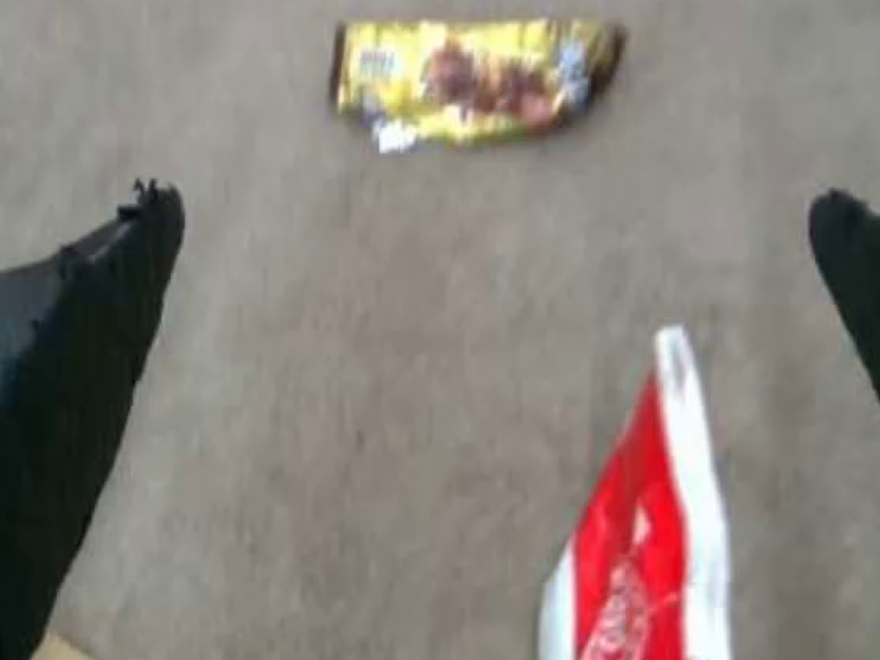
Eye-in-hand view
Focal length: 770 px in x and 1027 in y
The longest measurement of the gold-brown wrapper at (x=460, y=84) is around 189 mm.
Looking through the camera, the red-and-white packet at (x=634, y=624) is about 303 mm away.
